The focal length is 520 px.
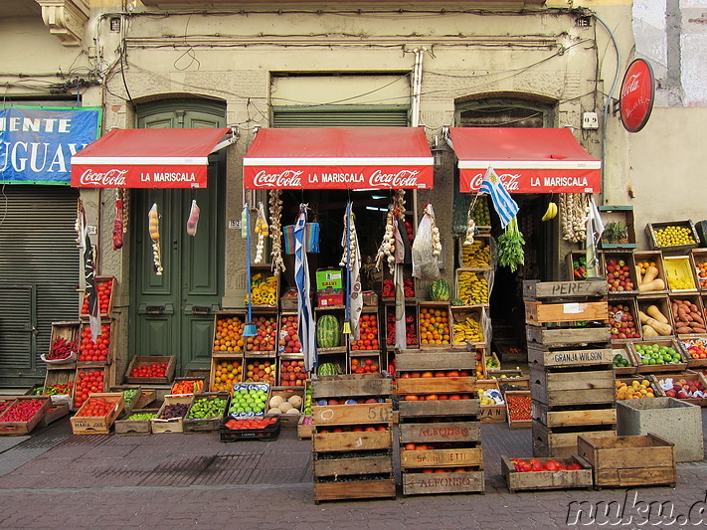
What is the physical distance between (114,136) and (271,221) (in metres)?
2.86

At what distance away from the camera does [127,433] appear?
23.4 feet

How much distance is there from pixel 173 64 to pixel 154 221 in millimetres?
3054

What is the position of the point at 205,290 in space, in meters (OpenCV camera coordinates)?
(-2.51, 0.44, 8.71)

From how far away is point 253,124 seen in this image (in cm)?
861

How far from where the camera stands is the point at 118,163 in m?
7.19

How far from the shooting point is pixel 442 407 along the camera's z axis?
4.94 metres

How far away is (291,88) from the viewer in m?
8.81

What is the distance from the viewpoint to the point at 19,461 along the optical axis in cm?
617

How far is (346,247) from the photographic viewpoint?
7.39m

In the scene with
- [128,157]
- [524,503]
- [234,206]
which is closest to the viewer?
[524,503]

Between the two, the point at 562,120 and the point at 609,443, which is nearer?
the point at 609,443

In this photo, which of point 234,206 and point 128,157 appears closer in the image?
point 128,157

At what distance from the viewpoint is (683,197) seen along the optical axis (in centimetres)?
895

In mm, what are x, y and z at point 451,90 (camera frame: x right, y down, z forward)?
(1643, -2908, 8636)

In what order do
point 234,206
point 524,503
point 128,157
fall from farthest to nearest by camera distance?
point 234,206 → point 128,157 → point 524,503

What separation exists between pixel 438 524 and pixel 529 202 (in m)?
6.79

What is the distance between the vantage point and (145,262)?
884cm

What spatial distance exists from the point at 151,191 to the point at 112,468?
15.4 ft

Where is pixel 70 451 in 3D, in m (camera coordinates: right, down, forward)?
(-3.60, 2.37, 6.50)

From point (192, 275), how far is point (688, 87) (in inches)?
362

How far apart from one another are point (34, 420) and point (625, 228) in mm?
9550
